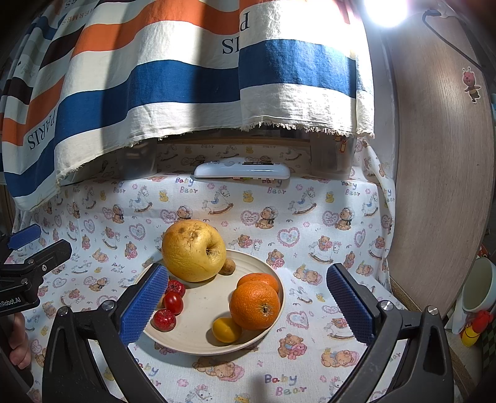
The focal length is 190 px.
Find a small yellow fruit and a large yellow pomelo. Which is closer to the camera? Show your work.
Small yellow fruit: at (226, 329), depth ~ 15.4 cm
Large yellow pomelo: at (194, 250), depth ~ 21.8 cm
Depths: 15.4 < 21.8
Answer: small yellow fruit
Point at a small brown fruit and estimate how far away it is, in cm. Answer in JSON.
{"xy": [228, 266], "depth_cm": 27.3}
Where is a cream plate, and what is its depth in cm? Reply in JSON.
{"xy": [198, 341], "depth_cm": 15.9}
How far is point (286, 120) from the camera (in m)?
0.20
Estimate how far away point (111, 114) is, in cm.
21.0
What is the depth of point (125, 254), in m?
0.30
